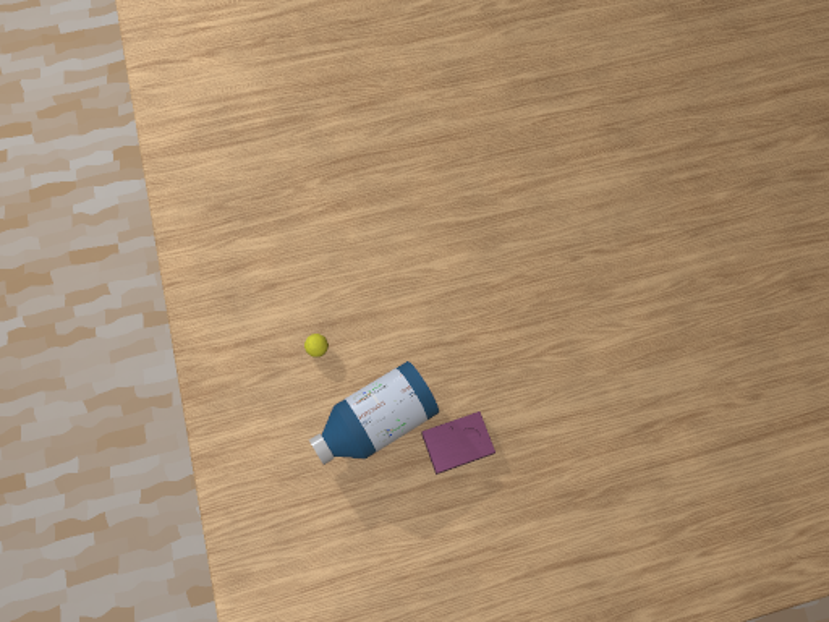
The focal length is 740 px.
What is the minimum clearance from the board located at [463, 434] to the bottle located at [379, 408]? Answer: roughly 0.9 cm
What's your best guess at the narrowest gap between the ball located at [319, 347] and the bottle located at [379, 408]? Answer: roughly 6.2 cm
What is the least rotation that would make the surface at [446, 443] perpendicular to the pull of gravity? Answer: roughly 0°
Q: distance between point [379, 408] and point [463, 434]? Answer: roughly 10.5 cm
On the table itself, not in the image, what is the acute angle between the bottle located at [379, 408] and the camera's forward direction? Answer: roughly 53°
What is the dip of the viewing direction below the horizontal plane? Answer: roughly 70°
